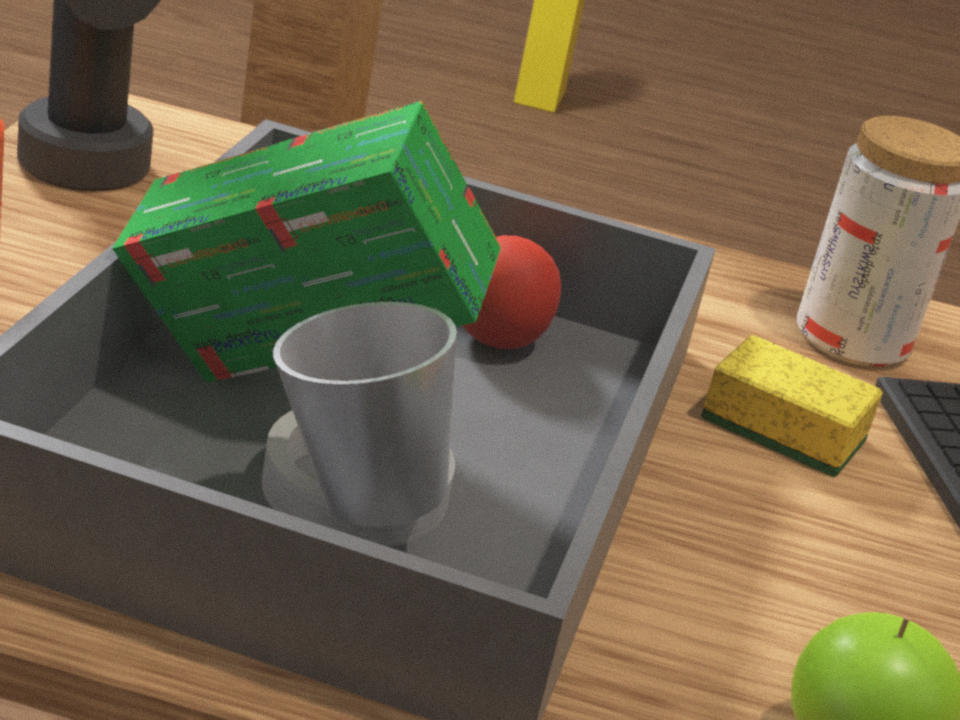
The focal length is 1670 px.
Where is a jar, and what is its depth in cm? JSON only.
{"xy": [883, 242], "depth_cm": 104.6}
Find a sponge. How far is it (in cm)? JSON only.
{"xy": [791, 404], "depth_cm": 96.3}
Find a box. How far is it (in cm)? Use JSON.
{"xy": [308, 238], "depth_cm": 84.2}
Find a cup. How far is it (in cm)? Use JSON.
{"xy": [374, 421], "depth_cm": 75.0}
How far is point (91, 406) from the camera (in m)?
0.89
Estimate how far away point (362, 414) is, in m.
0.75
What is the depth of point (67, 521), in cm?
74.0
